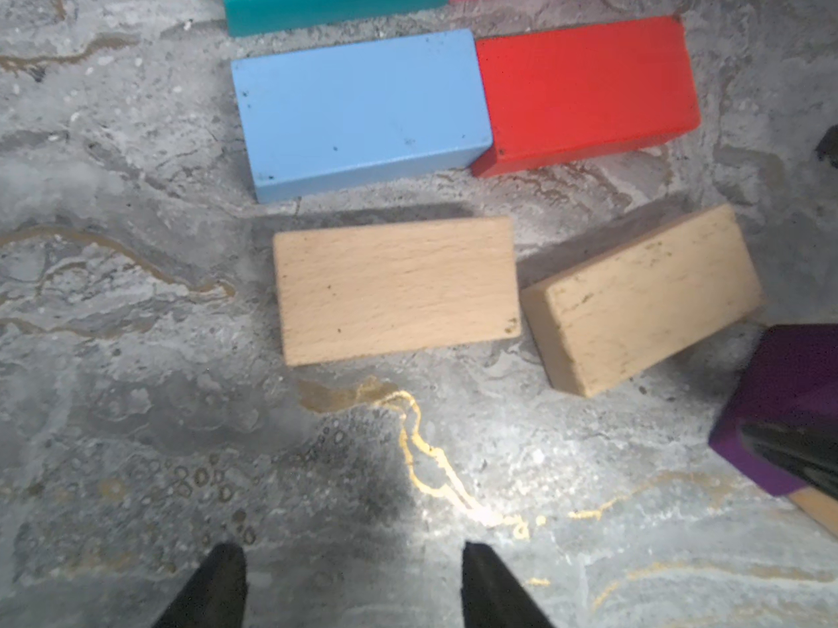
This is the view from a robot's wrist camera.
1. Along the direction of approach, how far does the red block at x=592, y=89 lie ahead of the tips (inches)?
~2.6in
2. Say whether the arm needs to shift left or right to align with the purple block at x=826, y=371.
right
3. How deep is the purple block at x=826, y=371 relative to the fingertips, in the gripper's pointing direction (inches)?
~1.4in
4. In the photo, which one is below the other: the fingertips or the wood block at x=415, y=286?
the fingertips
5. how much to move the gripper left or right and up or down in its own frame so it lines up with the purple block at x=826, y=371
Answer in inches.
4.9in to the right and 0.9in up
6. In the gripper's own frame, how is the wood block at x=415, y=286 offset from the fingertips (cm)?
1.4cm to the right, 4.7cm up and 3.6cm forward
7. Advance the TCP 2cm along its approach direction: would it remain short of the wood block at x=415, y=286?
yep
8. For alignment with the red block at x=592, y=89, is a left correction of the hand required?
nope
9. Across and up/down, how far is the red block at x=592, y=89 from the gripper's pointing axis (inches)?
2.4in to the right and 3.4in up
